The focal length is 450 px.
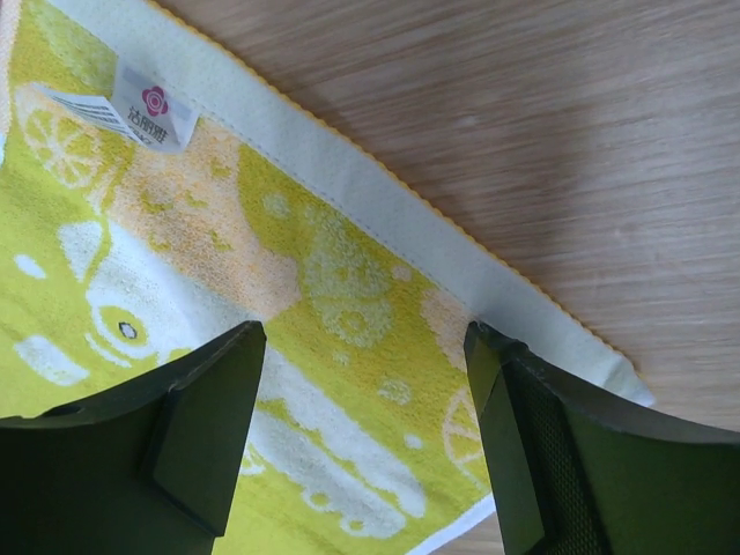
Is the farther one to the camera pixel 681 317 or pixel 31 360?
pixel 31 360

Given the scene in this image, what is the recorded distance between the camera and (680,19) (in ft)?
0.320

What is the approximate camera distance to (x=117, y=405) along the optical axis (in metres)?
0.076

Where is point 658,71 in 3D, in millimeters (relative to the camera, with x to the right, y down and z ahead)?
(66, -47, 103)

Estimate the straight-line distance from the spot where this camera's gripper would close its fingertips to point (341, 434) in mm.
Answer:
67

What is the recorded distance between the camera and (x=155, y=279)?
0.176 metres

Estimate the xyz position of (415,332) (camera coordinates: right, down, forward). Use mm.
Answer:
(15, 19, 158)

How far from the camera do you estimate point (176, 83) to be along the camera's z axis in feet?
0.448

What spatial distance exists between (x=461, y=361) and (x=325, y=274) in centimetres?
5.6

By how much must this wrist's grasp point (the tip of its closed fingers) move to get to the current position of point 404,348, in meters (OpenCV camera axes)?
(0.014, 0.008, 0.013)

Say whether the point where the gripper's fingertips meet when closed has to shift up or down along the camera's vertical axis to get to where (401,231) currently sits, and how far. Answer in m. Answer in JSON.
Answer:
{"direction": "up", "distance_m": 0.032}

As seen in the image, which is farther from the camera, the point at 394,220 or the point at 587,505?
the point at 394,220

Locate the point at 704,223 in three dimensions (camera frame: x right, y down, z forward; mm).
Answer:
(85, -14, 115)

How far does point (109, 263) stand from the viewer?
0.179 m

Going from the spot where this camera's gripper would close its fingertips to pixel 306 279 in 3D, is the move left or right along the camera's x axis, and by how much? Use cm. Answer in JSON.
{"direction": "left", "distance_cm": 2.0}

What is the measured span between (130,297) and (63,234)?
0.035 m

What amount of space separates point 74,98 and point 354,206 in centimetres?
9.6

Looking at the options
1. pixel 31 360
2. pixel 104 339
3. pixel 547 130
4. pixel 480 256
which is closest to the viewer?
pixel 547 130

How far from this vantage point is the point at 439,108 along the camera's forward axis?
0.394ft

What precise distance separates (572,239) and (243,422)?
0.106 m

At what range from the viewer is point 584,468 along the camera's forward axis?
70 mm

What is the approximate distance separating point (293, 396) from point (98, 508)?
0.127 m

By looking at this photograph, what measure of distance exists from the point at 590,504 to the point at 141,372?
199 millimetres

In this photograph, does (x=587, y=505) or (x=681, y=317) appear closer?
(x=587, y=505)

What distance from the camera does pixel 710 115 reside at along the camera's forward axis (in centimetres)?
10.4

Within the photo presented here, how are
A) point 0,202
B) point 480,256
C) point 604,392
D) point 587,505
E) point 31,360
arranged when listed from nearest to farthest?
point 587,505, point 604,392, point 480,256, point 0,202, point 31,360

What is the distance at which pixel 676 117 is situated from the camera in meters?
0.106
